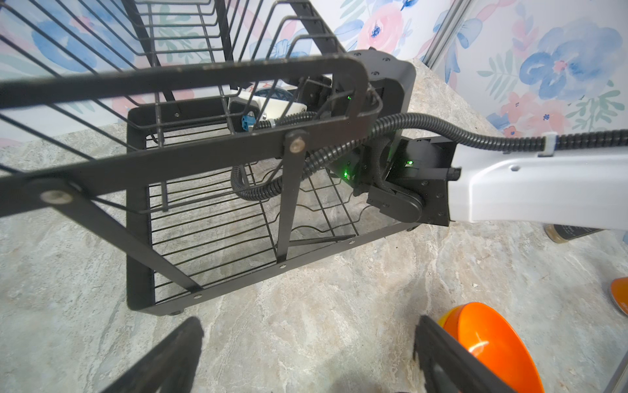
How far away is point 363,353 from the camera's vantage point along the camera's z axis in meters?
0.285

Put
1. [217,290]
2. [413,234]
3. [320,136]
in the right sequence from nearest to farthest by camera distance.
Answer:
[320,136]
[217,290]
[413,234]

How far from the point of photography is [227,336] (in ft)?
0.892

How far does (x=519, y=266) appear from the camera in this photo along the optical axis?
0.382 meters

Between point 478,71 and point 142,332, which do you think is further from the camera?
point 478,71

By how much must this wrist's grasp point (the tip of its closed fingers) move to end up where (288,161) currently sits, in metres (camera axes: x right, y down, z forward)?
(-0.010, -0.071, 0.025)

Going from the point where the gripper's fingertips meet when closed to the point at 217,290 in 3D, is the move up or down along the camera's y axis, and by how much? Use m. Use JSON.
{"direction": "down", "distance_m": 0.046}

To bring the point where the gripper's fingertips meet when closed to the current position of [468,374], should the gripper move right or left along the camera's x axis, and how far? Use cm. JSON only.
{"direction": "right", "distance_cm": 4.8}

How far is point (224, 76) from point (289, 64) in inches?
1.01

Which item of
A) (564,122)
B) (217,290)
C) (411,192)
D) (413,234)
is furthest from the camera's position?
(564,122)

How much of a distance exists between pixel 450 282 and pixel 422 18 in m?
0.617

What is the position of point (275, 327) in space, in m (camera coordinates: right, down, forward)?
(-0.043, 0.152, 0.284)

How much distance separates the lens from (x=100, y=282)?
0.278 m

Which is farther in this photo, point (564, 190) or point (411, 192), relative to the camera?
point (411, 192)

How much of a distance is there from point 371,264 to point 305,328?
0.132 metres

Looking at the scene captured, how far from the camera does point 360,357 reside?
0.927 feet

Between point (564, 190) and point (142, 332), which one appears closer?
point (564, 190)

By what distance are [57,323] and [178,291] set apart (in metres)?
0.127

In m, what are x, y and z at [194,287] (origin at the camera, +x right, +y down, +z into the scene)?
(-0.118, 0.083, 0.228)

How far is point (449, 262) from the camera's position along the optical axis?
36.6 centimetres

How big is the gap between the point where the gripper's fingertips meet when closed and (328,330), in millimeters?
227

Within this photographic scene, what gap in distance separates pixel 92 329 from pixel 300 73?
0.352m

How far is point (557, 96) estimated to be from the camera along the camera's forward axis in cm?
50.0

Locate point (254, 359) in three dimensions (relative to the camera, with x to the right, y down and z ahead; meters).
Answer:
(-0.066, 0.178, 0.265)

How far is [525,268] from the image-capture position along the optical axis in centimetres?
38.3

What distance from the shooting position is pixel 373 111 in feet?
0.400

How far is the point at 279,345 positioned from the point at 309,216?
0.568 ft
